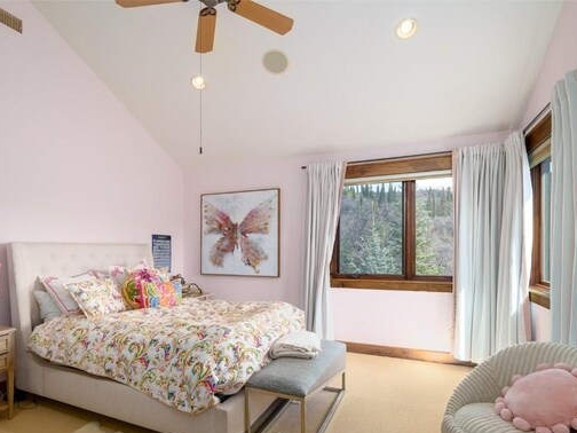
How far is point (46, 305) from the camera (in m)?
2.979
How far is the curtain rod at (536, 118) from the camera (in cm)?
285.0
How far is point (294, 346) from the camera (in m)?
2.461
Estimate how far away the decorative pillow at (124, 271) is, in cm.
346.5
